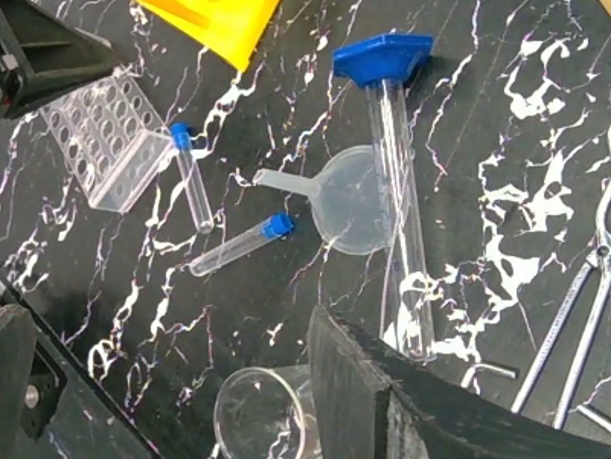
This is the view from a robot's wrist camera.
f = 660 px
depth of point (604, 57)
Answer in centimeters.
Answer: 33.6
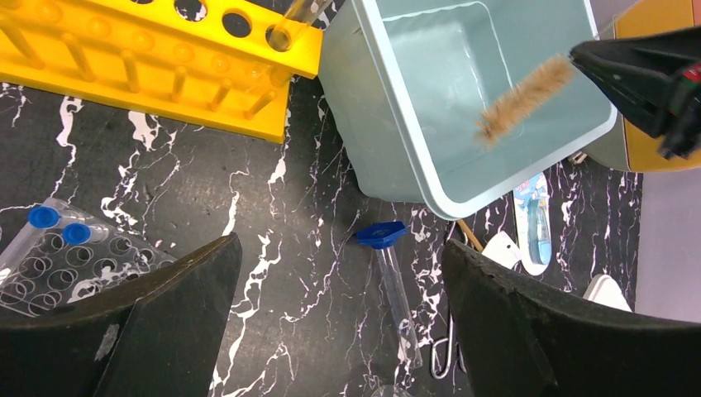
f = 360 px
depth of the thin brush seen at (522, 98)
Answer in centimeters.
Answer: 26.8
